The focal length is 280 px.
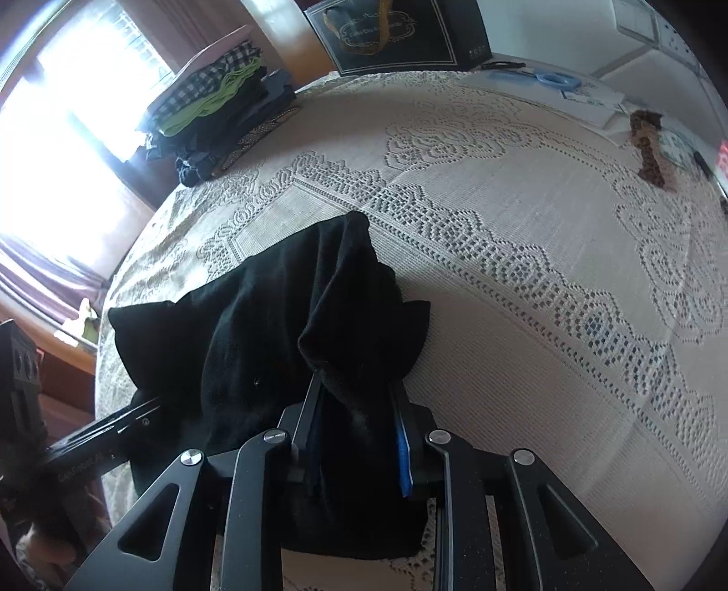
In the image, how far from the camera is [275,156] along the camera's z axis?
293 millimetres

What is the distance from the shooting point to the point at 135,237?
8.298 feet

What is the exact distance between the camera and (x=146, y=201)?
1.129 meters

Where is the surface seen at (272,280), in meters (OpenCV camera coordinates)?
(-0.046, -0.015, 0.144)

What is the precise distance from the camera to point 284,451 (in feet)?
0.232

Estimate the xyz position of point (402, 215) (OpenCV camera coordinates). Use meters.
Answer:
(0.027, -0.057, 0.163)

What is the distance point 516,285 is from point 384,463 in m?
0.097

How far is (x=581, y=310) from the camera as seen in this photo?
0.316 feet

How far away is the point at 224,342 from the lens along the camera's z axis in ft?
0.464

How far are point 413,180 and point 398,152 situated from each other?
44mm

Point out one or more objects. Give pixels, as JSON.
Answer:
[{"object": "window", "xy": [59, 150]}]

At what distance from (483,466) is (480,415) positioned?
3.4 cm

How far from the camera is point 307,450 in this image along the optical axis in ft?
0.238

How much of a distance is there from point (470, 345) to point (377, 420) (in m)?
0.052

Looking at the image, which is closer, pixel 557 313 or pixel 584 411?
pixel 584 411

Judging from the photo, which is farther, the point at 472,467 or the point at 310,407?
the point at 310,407

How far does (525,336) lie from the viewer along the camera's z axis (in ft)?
0.343

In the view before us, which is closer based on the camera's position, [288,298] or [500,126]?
[288,298]
